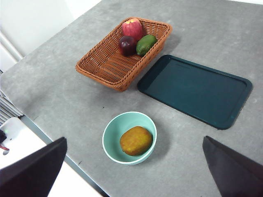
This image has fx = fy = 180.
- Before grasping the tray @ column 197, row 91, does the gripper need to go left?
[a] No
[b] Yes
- a
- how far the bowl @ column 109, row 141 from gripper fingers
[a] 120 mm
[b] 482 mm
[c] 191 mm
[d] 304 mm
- d
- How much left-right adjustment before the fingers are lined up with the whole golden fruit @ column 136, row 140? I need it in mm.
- right 4 mm
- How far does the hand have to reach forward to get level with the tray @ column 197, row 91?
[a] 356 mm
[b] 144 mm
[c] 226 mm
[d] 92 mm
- a
